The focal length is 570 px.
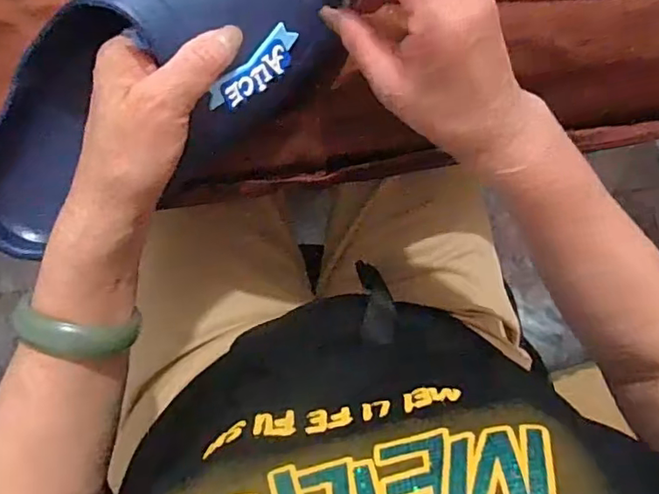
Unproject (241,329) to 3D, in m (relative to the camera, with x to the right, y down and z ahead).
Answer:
(-0.068, 0.062, 0.441)

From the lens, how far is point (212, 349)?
0.439m

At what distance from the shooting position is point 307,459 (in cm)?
26.9

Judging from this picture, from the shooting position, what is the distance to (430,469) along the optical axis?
0.251 metres

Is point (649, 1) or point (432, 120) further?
point (649, 1)

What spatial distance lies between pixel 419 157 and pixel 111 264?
0.196m

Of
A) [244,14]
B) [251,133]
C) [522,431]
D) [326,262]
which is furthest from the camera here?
[326,262]

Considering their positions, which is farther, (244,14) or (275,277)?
(275,277)

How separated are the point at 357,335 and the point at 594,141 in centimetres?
24.4

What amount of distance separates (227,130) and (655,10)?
0.318 metres

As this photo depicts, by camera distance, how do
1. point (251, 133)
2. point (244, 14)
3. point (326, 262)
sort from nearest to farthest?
point (244, 14)
point (251, 133)
point (326, 262)

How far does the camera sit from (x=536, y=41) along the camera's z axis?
1.305ft

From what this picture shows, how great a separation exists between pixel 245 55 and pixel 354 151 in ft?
0.345

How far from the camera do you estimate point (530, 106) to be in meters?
0.302

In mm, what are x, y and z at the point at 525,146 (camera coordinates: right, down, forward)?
(102, -53, 295)

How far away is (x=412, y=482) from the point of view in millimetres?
248

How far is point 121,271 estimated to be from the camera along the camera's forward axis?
306mm

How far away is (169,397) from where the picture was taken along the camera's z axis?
1.411 feet

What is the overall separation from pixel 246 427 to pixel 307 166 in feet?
0.548

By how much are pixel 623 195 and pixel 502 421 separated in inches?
37.97

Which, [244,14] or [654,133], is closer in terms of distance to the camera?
[244,14]

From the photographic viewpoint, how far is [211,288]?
1.530 feet

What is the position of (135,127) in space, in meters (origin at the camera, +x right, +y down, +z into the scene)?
(-0.091, -0.056, 0.257)
